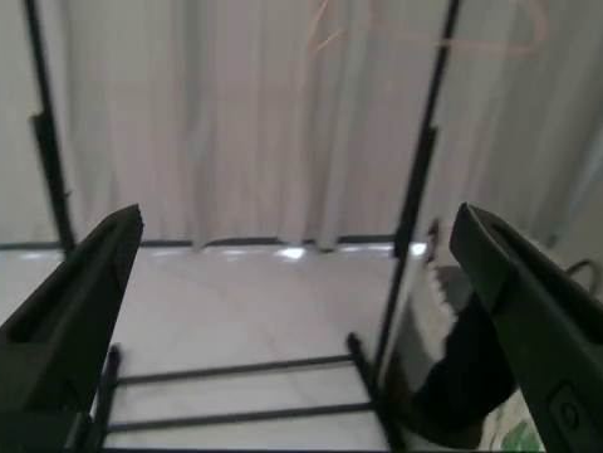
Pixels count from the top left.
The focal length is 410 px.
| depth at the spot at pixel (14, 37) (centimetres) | 122.1 |
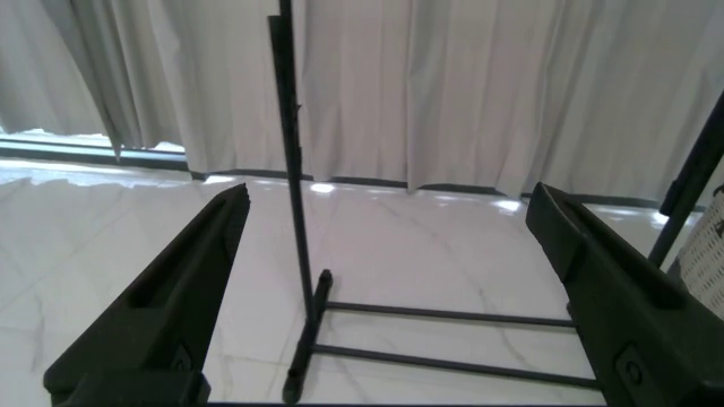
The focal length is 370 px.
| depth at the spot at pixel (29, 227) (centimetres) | 128.1 |
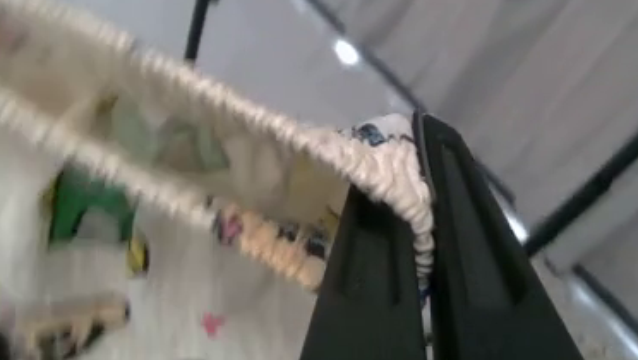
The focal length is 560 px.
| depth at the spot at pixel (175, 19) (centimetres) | 164.9 |
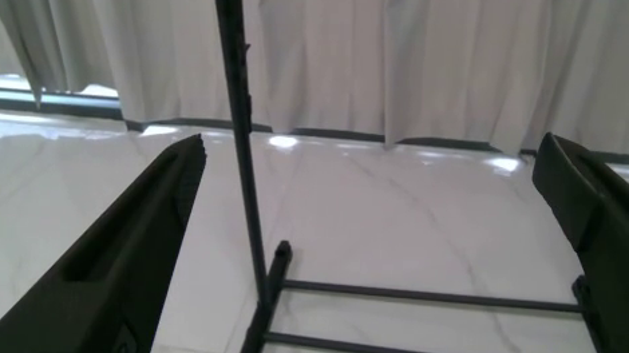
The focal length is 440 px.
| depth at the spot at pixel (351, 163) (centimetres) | 145.5 |
